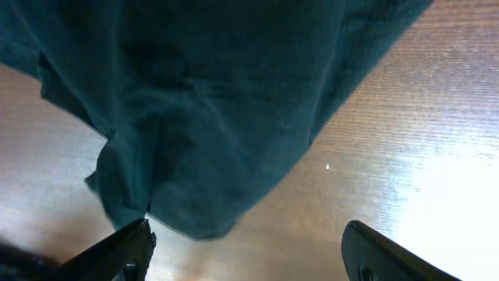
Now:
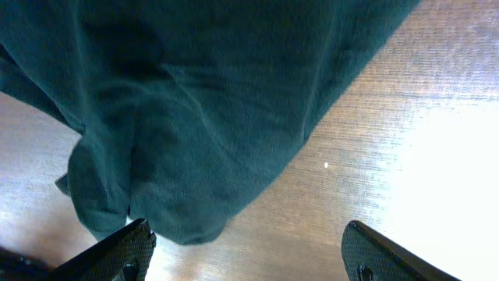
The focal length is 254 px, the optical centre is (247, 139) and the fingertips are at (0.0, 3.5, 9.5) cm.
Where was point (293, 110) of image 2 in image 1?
[300, 119]
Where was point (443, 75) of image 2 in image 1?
[425, 90]
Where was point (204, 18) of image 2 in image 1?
[224, 40]
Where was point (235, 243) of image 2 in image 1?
[244, 241]
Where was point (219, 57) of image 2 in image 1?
[237, 73]
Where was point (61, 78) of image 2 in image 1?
[96, 88]
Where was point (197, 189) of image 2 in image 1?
[212, 188]
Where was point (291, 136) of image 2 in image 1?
[298, 141]
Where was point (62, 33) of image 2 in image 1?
[100, 51]
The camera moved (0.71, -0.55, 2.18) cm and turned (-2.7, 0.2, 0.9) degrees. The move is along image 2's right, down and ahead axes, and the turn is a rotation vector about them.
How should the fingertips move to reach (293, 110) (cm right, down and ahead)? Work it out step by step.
Match in image 1: (300, 119)
Lens distortion: small
Without the rotation = (300, 119) rotated by (2.7, -0.2, -0.9) degrees = (299, 106)
Shift in x = 299 − 293 = 6 px, too small to triangulate
Depth ≈ 13.6 cm
Right of the camera = (x − centre x) × depth ÷ focal length = (293 − 247) × 13.6 ÷ 254 = 2.5 cm
Down from the camera = (y − centre y) × depth ÷ focal length = (110 − 139) × 13.6 ÷ 254 = -1.6 cm
Offset = (right, down, depth) − fingertips = (2.5, -1.6, 13.6) − (0.0, 3.5, 9.5) = (2.5, -5.1, 4.1) cm
If I closed now, would that point be between the fingertips? no
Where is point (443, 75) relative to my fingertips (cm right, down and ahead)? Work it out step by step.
Match in image 1: (425, 90)
Lens distortion: small
Without the rotation = (425, 90) rotated by (2.7, -0.2, -0.9) degrees = (425, 75)
Shift in x = 425 − 443 = -18 px
Pixels from centre = 425 − 247 = 178 px
Depth = (focal length × move right − pixels from centre × move ahead) ÷ shift = (254 × 0.71 − 178 × 2.18) ÷ (-18) = (180.34 − 388.04) ÷ (-18) = -207.7 ÷ (-18) = 11.5 cm
Right of the camera ≈ 9.0 cm
Down from the camera ≈ -3.0 cm
Offset = (right, down, depth) − fingertips = (9.0, -3.0, 11.5) − (0.0, 3.5, 9.5) = (9.0, -6.5, 2.0) cm
If I closed now, would that point be between the fingertips? no
